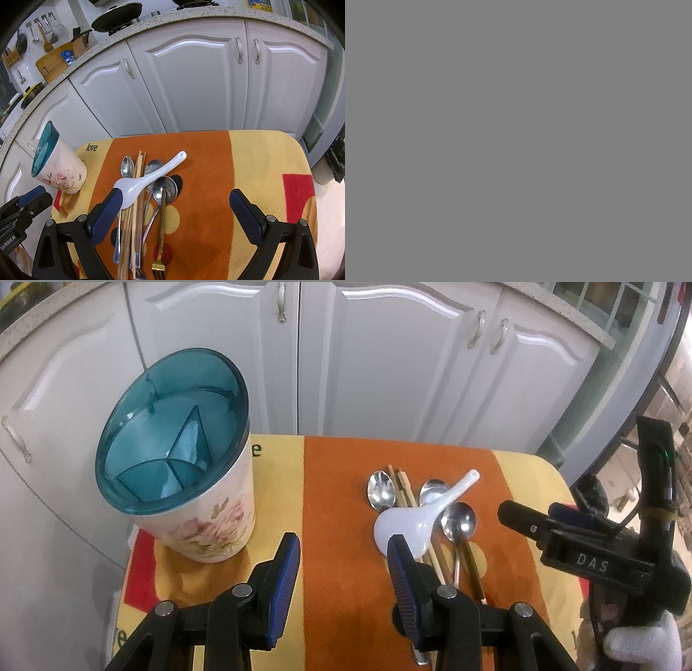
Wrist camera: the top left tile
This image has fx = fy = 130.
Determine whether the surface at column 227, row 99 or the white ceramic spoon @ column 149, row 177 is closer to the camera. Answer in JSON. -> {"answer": "white ceramic spoon @ column 149, row 177"}
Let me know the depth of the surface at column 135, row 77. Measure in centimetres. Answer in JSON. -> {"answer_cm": 50.5}
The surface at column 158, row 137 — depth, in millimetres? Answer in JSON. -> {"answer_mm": 269}
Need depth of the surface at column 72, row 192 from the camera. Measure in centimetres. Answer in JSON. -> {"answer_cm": 23.6}
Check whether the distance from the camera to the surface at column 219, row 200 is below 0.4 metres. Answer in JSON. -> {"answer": true}
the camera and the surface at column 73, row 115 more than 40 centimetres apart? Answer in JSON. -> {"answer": true}
